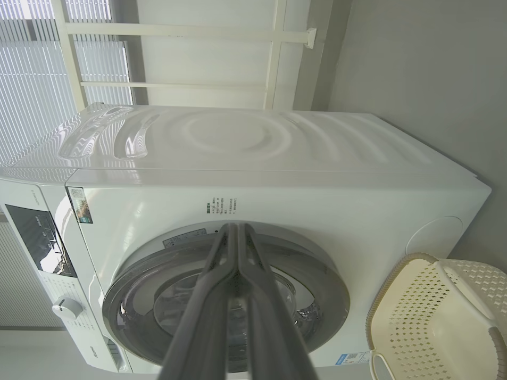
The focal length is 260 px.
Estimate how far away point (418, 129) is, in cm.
61.7
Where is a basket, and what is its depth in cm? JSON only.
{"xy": [460, 327], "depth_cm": 50.3}
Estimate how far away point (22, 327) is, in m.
2.137
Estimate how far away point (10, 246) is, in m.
1.716
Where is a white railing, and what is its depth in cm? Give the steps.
Position in the image: (276, 35)
Endpoints: (62, 53), (280, 53)
Apparent size = 280 − 62 = 218 px
Physical size ≈ 90.7 cm
Distance = focal length × physical size / apparent size = 260 × 90.7 / 218 = 108.2 cm
